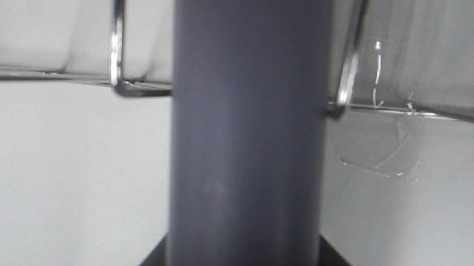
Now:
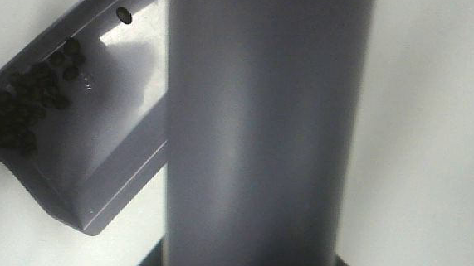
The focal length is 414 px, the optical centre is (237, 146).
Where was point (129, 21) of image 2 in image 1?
out of view
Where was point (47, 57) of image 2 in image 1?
out of view
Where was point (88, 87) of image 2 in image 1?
out of view
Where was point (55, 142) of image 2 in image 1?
out of view
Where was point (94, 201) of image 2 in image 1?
out of view
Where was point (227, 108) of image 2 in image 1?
moved
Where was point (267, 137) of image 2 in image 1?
moved
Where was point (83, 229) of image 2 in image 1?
out of view
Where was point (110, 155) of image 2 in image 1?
out of view
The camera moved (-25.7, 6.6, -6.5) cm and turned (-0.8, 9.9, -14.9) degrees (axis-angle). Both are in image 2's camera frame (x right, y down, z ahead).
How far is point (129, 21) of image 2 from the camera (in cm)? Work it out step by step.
Same point in image 1: out of view, so can't triangulate
Estimated depth ≈ 25.6 cm
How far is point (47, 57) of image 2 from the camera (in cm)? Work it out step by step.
Same point in image 1: out of view, so can't triangulate
Estimated depth ≈ 26.0 cm
